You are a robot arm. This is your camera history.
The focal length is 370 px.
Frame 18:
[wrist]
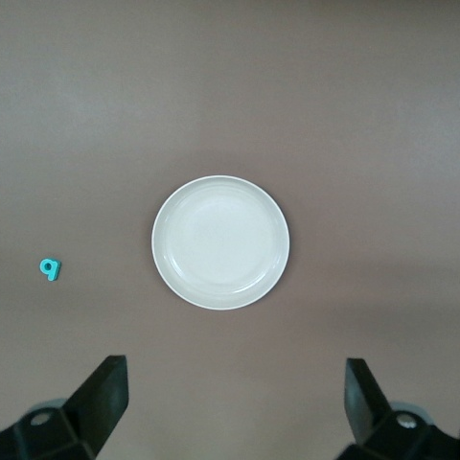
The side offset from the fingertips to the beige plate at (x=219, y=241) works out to 5 cm to the left.
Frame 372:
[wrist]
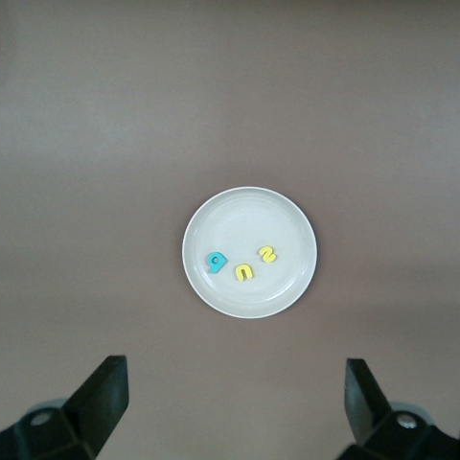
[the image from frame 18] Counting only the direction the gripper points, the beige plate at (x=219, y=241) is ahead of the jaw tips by 39 cm.
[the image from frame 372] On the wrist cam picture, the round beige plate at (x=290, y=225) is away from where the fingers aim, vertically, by 2 cm up.
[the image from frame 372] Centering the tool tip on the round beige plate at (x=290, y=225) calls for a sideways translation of 5 cm to the right.
